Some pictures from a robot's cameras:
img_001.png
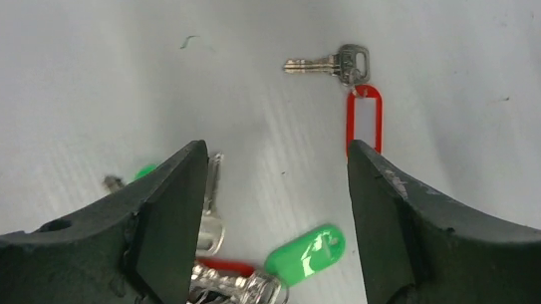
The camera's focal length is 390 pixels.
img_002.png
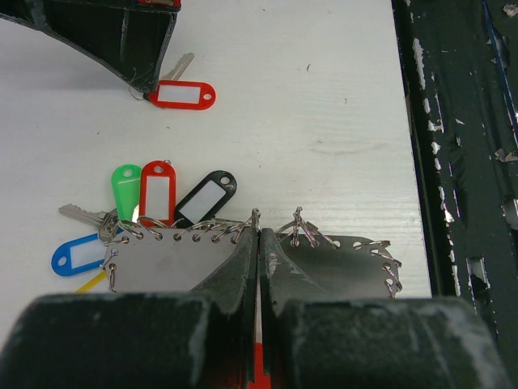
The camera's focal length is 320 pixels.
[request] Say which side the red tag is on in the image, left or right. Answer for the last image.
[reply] Left.
